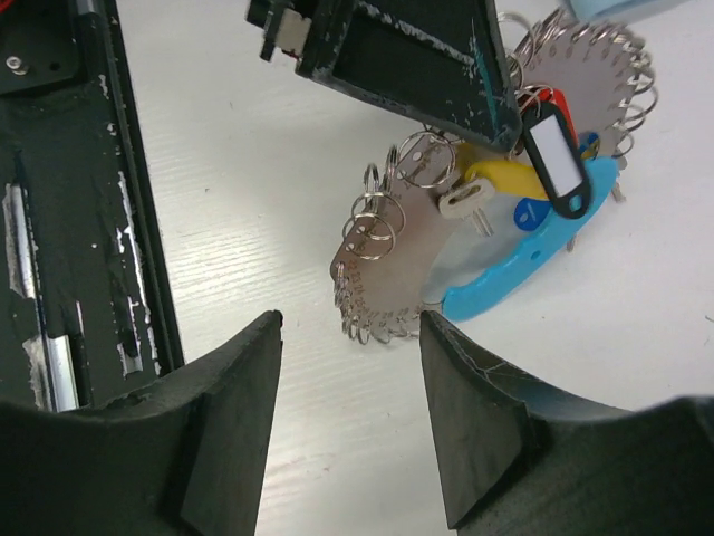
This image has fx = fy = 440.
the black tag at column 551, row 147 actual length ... 5 cm
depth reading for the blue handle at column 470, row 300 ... 24 cm
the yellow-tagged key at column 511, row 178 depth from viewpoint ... 18 cm
